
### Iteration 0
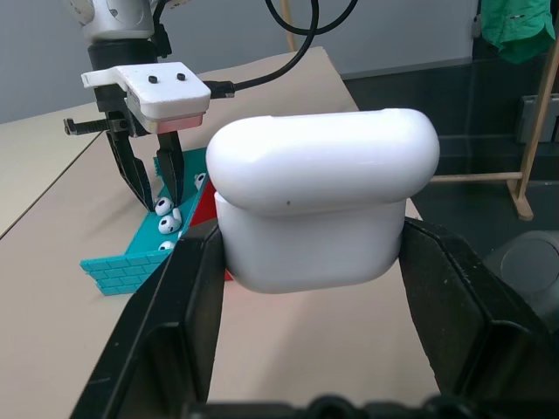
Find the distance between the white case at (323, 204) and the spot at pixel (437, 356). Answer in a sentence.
The vector from the white case at (323, 204) to the spot at pixel (437, 356) has a length of 42 mm.
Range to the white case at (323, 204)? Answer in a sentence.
Looking through the camera, the white case at (323, 204) is about 74 mm away.

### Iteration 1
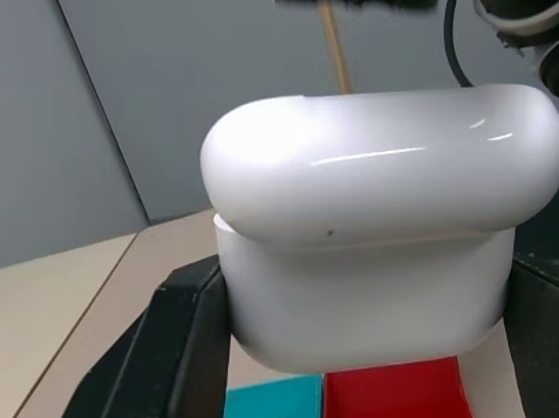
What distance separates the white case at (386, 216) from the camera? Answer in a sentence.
From the look of it, the white case at (386, 216) is 72 mm from the camera.
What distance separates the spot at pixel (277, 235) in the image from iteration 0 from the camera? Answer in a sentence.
The distance from the camera to the spot at pixel (277, 235) in the image from iteration 0 is 85 mm.
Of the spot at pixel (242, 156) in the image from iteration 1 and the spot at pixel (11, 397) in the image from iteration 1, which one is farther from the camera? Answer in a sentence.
Of the spot at pixel (11, 397) in the image from iteration 1 and the spot at pixel (242, 156) in the image from iteration 1, the camera is farther from the spot at pixel (11, 397) in the image from iteration 1.
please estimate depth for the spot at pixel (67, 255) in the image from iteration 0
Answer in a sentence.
The estimated depth of the spot at pixel (67, 255) in the image from iteration 0 from the camera is 285 mm.
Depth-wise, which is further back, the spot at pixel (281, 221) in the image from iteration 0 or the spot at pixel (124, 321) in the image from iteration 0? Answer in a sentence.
Of the spot at pixel (281, 221) in the image from iteration 0 and the spot at pixel (124, 321) in the image from iteration 0, the more distant from the viewpoint is the spot at pixel (281, 221) in the image from iteration 0.
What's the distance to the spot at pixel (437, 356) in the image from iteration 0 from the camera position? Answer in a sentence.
The scene depth at the spot at pixel (437, 356) in the image from iteration 0 is 74 mm.
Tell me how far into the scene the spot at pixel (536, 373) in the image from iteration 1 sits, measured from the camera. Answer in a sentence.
From the lens, the spot at pixel (536, 373) in the image from iteration 1 is about 77 mm away.
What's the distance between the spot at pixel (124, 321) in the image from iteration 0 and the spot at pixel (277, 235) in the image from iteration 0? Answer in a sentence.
The distance of the spot at pixel (124, 321) in the image from iteration 0 from the spot at pixel (277, 235) in the image from iteration 0 is about 39 mm.
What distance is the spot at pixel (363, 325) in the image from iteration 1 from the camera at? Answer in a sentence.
Seen from the camera, the spot at pixel (363, 325) in the image from iteration 1 lies at a depth of 88 mm.
